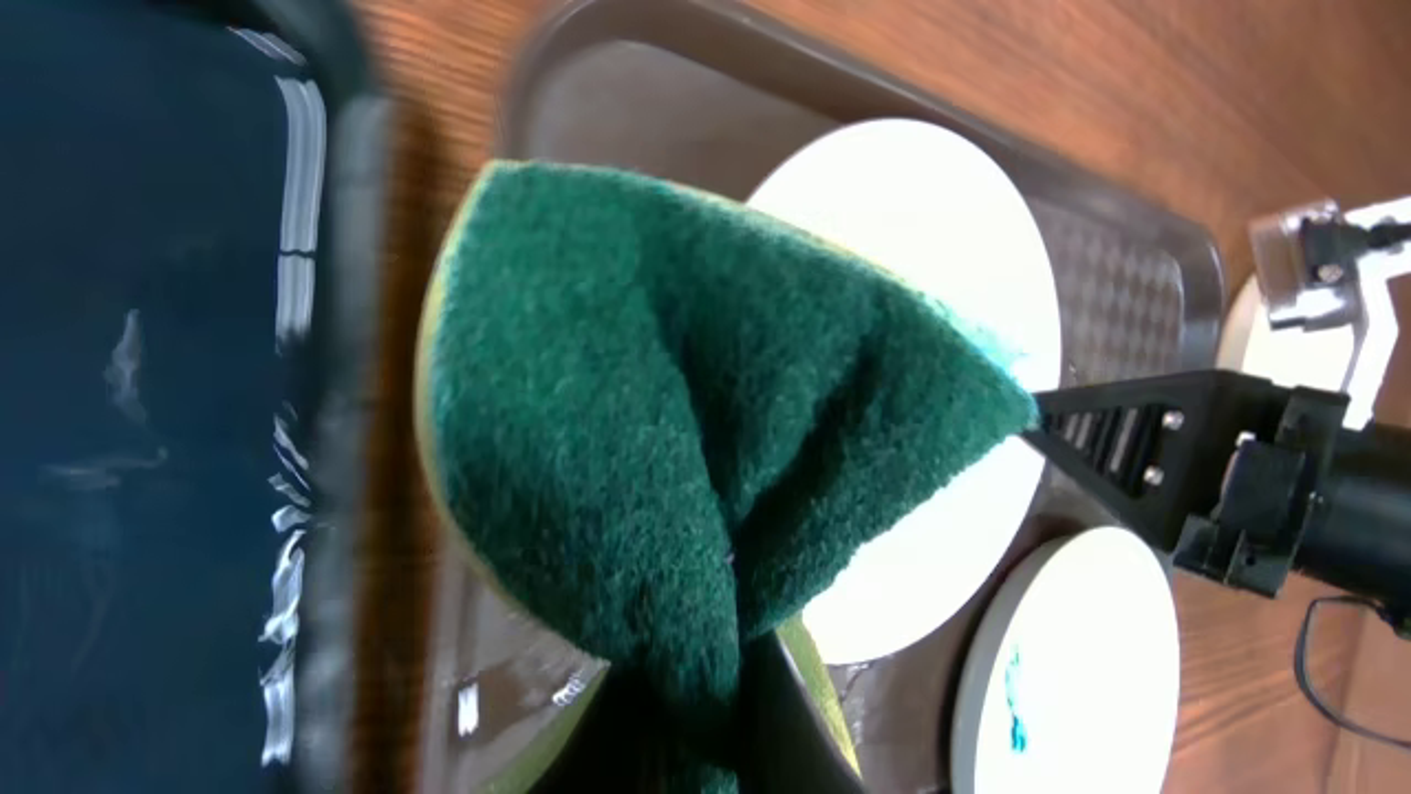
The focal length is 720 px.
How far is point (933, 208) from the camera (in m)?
0.265
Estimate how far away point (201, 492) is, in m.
0.156
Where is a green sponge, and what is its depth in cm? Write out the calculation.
Location: (708, 398)
Opposite edges: (450, 239), (838, 569)
Size in pixels = sqrt((838 - 450)^2 + (569 - 239)^2) = 509 px
Actual size: about 5.8 cm
Depth = focal length * actual size / size in pixels = 720 * 5.8 / 509 = 8.2 cm
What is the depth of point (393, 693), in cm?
18.5
